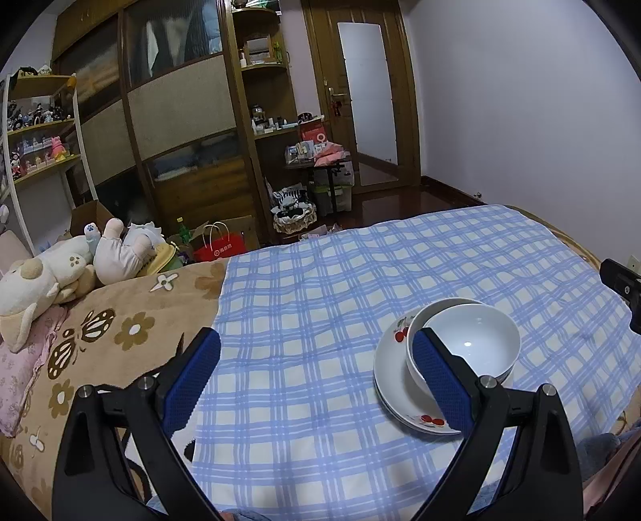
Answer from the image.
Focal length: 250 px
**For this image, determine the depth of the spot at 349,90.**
Somewhere near 69.0 in.

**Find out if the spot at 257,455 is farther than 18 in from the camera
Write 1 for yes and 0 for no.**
0

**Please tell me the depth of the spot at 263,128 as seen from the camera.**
The depth is 50.6 in.

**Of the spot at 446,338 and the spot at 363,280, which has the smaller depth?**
The spot at 446,338 is the nearer one.

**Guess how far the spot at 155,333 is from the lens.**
Approximately 16.3 in.

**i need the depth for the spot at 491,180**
I'd estimate 54.6 in.

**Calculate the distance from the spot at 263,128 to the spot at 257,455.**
About 58.7 in.

